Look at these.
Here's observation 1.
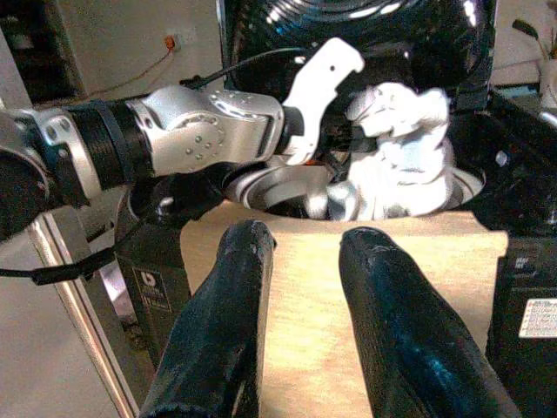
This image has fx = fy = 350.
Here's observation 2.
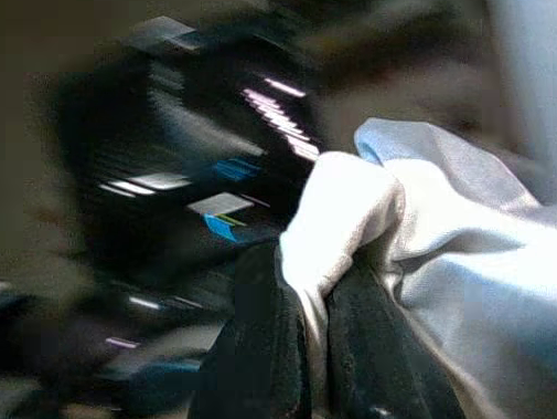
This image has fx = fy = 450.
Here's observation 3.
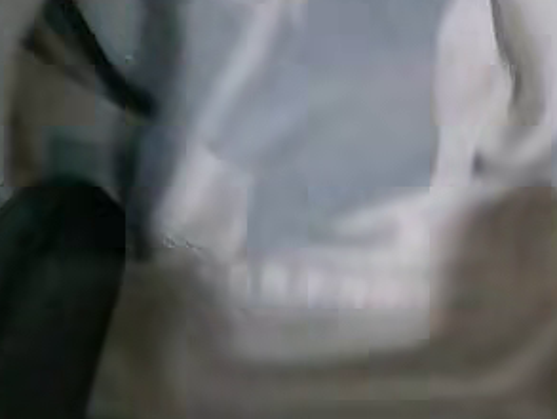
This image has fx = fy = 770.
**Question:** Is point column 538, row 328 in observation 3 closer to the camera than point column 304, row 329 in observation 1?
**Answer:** Yep.

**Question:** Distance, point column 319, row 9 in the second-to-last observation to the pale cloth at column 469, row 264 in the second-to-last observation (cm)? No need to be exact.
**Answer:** Around 89 centimetres.

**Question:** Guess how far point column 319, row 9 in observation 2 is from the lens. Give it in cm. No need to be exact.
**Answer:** Around 88 centimetres.

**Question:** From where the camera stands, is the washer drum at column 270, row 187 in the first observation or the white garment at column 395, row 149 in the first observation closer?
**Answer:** The white garment.

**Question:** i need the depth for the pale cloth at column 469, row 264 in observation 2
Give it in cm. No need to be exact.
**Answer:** Around 9 centimetres.

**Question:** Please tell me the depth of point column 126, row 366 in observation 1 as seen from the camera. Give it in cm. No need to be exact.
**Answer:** Around 70 centimetres.

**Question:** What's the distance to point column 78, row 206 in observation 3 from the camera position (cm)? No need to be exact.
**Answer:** Around 8 centimetres.

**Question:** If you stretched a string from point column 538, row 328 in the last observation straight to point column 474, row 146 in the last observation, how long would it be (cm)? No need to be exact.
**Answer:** Around 3 centimetres.

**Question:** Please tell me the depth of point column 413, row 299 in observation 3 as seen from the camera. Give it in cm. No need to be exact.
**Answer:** Around 11 centimetres.

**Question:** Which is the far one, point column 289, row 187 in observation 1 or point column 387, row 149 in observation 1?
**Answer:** Point column 289, row 187 in observation 1.

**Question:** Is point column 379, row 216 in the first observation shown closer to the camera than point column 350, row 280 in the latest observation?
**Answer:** Nope.

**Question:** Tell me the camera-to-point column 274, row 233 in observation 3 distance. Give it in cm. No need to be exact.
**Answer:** Around 11 centimetres.

